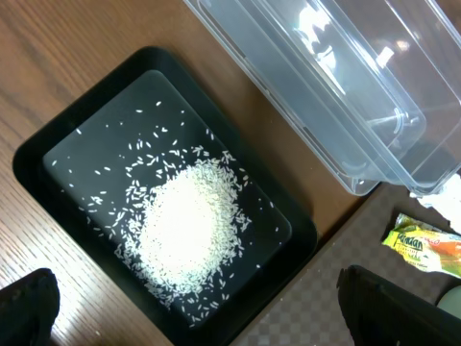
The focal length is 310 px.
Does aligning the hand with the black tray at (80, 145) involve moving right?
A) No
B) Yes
A) No
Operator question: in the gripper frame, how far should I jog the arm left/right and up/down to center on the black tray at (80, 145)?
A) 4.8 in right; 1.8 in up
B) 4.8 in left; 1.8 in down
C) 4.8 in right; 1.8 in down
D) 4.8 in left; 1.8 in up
B) 4.8 in left; 1.8 in down
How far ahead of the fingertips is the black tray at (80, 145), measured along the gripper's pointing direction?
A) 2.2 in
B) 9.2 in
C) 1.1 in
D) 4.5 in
B) 9.2 in
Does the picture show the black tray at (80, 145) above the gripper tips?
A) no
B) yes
B) yes
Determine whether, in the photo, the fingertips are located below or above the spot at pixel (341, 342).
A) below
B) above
B) above
